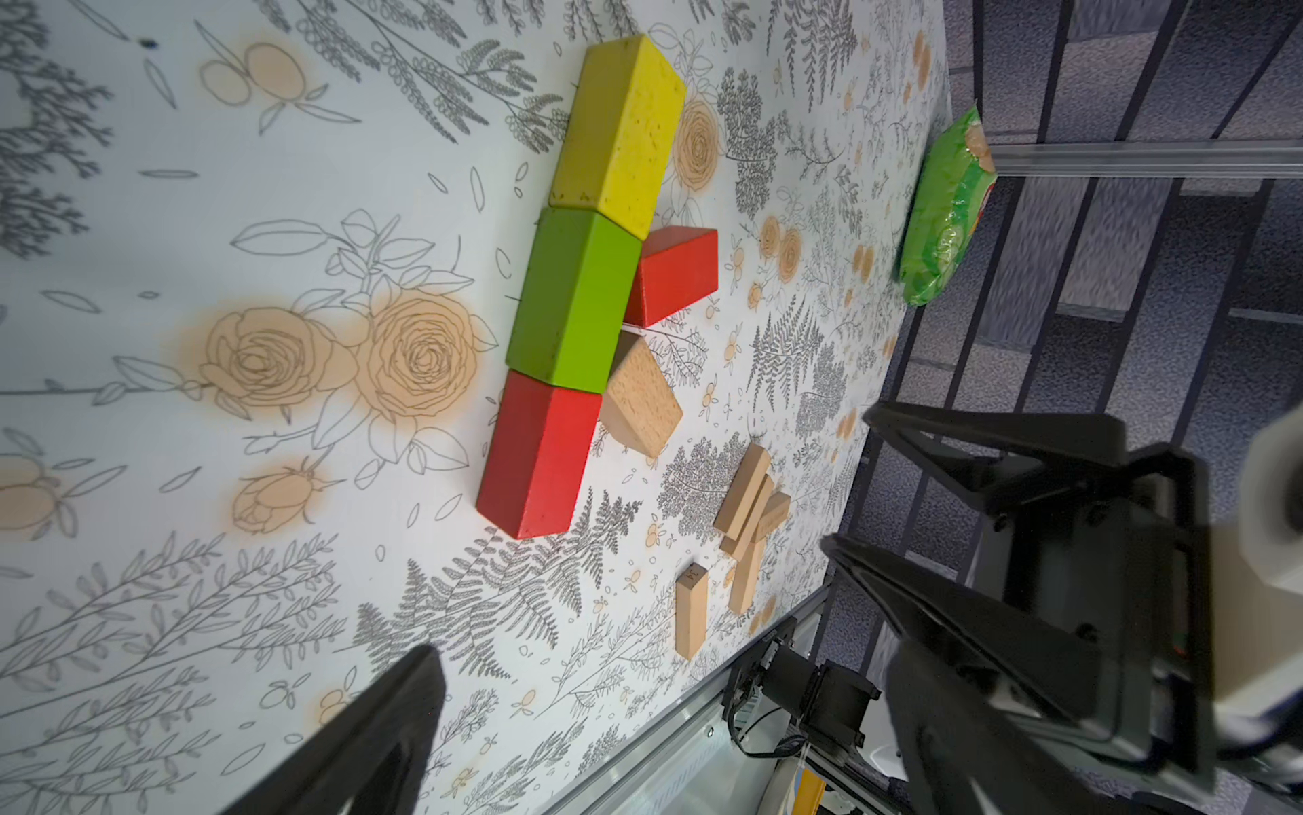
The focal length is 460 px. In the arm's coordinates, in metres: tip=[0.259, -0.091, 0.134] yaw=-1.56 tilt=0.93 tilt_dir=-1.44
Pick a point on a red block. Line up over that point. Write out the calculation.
Red block: pixel (545, 428)
Going straight down, the gripper lands at: (392, 481)
Gap right in the image: about 0.044 m
Gap up in the image: about 0.012 m
Image right, in the arm's axes = (cos(yaw), sin(yaw)) = (cos(-1.56), sin(-1.56)) = (0.011, -1.000)
Image up, in the arm's axes = (-sin(yaw), cos(yaw)) = (1.000, 0.011)
Move = gap right * image right + gap up * image up = 0.044 * (0.011, -1.000) + 0.012 * (1.000, 0.011) = (0.012, -0.044) m
Goal = tip + move = (0.259, -0.091) + (0.012, -0.044) = (0.271, -0.135) m
Length of the move = sqrt(0.012^2 + (-0.044)^2) = 0.046 m
Lined up to begin with (within 0.02 m)? 0.046 >= 0.02, so no
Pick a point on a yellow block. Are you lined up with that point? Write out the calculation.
Yellow block: pixel (631, 94)
Going straight down, the gripper lands at: (392, 481)
Gap right in the image: about 0.089 m
Gap up in the image: about 0.118 m
Image right, in the arm's axes = (cos(yaw), sin(yaw)) = (cos(-1.56), sin(-1.56)) = (0.011, -1.000)
Image up, in the arm's axes = (-sin(yaw), cos(yaw)) = (1.000, 0.011)
Move = gap right * image right + gap up * image up = 0.089 * (0.011, -1.000) + 0.118 * (1.000, 0.011) = (0.119, -0.088) m
Goal = tip + move = (0.259, -0.091) + (0.119, -0.088) = (0.378, -0.179) m
Length of the move = sqrt(0.119^2 + (-0.088)^2) = 0.148 m
Lined up (within 0.02 m)? 0.148 >= 0.02, so no
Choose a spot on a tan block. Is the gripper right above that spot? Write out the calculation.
Tan block: pixel (640, 417)
Going straight down, the gripper lands at: (392, 481)
Gap right in the image: about 0.098 m
Gap up in the image: about -0.002 m
Image right, in the arm's axes = (cos(yaw), sin(yaw)) = (cos(-1.56), sin(-1.56)) = (0.011, -1.000)
Image up, in the arm's axes = (-sin(yaw), cos(yaw)) = (1.000, 0.011)
Move = gap right * image right + gap up * image up = 0.098 * (0.011, -1.000) + (-0.002) * (1.000, 0.011) = (-0.001, -0.098) m
Goal = tip + move = (0.259, -0.091) + (-0.001, -0.098) = (0.258, -0.189) m
Length of the move = sqrt((-0.001)^2 + (-0.098)^2) = 0.098 m
Lined up (within 0.02 m)? 0.098 >= 0.02, so no
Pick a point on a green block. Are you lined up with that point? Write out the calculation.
Green block: pixel (586, 252)
Going straight down, the gripper lands at: (392, 481)
Gap right in the image: about 0.067 m
Gap up in the image: about 0.069 m
Image right, in the arm's axes = (cos(yaw), sin(yaw)) = (cos(-1.56), sin(-1.56)) = (0.011, -1.000)
Image up, in the arm's axes = (-sin(yaw), cos(yaw)) = (1.000, 0.011)
Move = gap right * image right + gap up * image up = 0.067 * (0.011, -1.000) + 0.069 * (1.000, 0.011) = (0.070, -0.066) m
Goal = tip + move = (0.259, -0.091) + (0.070, -0.066) = (0.329, -0.157) m
Length of the move = sqrt(0.070^2 + (-0.066)^2) = 0.096 m
Lined up (within 0.02 m)? 0.096 >= 0.02, so no
